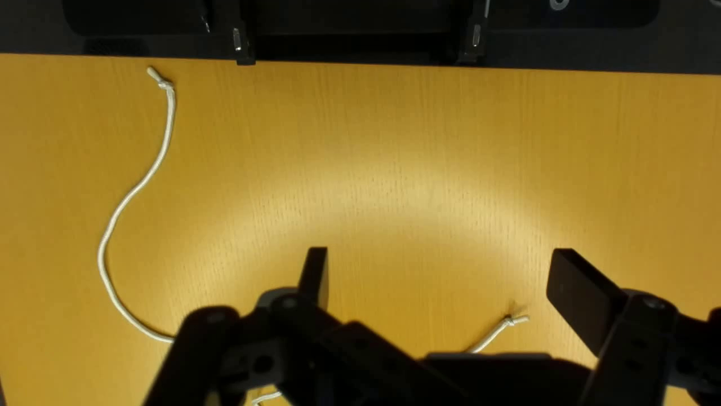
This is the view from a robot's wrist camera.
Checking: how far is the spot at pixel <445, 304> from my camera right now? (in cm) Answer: 50.6 centimeters
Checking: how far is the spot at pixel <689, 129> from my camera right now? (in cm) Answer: 44.5 centimeters
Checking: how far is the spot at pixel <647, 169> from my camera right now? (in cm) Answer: 45.8 centimeters
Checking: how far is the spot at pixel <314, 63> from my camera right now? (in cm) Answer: 42.6 centimeters
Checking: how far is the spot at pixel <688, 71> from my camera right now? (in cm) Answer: 43.7 centimeters
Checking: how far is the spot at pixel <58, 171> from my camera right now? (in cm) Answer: 45.2 centimeters
